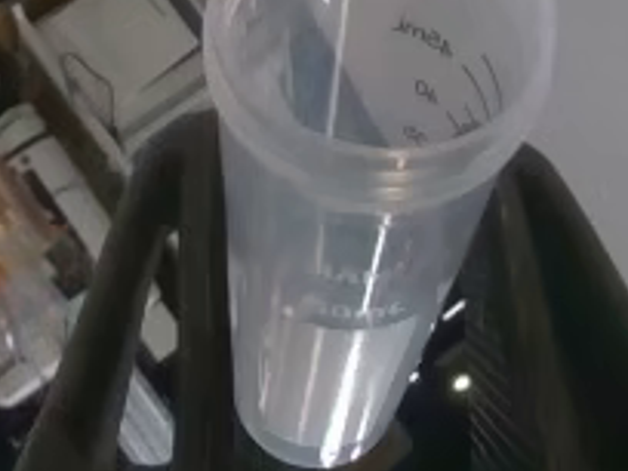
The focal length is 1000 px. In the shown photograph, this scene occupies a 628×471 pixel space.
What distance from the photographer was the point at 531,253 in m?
0.101

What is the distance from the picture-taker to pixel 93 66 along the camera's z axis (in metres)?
2.411

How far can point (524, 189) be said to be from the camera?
0.107 meters

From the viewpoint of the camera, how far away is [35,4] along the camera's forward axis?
230.7 centimetres

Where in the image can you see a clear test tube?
(364, 127)

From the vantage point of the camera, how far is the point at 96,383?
8.9 centimetres

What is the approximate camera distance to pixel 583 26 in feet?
1.532

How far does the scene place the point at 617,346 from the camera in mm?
92

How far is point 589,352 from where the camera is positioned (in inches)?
3.63
